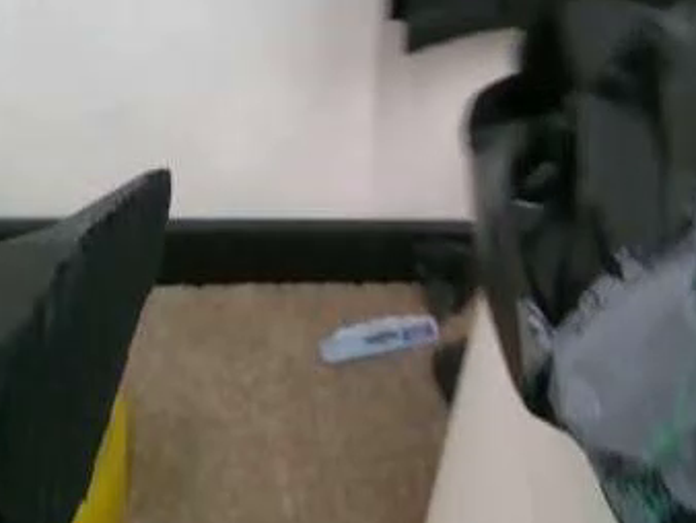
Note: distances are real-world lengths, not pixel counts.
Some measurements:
<question>how far away is pixel (406, 95) from pixel (507, 7)
Reply in plain English.</question>
<answer>A string stretched from pixel (507, 7) to pixel (406, 95) would measure 9.6 cm.</answer>
<question>Distance of pixel (406, 95) from the lens? Reply in plain English.</question>
<answer>In this image, the depth of pixel (406, 95) is roughly 51.6 cm.</answer>
<question>Pixel (507, 7) vs pixel (454, 281): is the first one nearer the camera? Yes or no?</question>
<answer>yes</answer>
<question>Tell me how far into the scene pixel (103, 23) sits, measured from the camera. Reply in plain English.</question>
<answer>Seen from the camera, pixel (103, 23) lies at a depth of 43.9 cm.</answer>
<question>Give me the depth of pixel (192, 429). Reply in plain English.</question>
<answer>Pixel (192, 429) is at a depth of 49.6 cm.</answer>
<question>How far does pixel (398, 101) lie from the point of view of this shot? Reply in plain English.</question>
<answer>Judging by eye, pixel (398, 101) is 51.8 cm from the camera.</answer>
<question>I'd like to know the distance between pixel (454, 281) and pixel (398, 101). Reply in plain English.</question>
<answer>Measured in 3D, the distance from pixel (454, 281) to pixel (398, 101) is 14.1 cm.</answer>
<question>Can you tell how far pixel (155, 513) is from the camera? Reply in plain English.</question>
<answer>From the lens, pixel (155, 513) is about 45.8 cm away.</answer>
